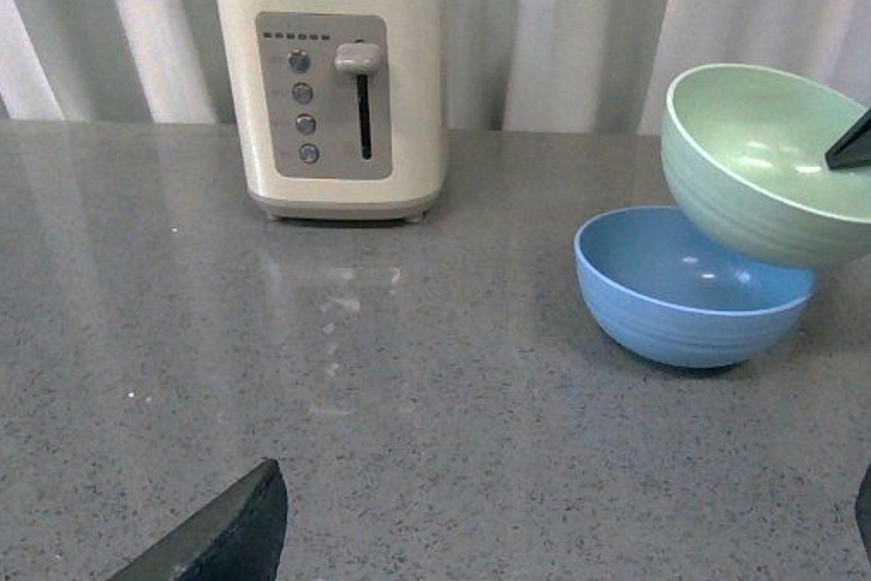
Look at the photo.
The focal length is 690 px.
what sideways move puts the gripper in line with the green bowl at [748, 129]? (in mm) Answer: Right by 142 millimeters
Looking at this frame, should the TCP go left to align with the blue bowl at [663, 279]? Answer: No
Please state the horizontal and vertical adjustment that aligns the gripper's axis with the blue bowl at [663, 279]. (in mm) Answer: Right by 97 millimeters, then down by 118 millimeters
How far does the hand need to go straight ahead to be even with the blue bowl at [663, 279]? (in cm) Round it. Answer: 33 centimeters
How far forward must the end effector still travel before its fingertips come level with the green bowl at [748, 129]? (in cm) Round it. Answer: 34 centimeters
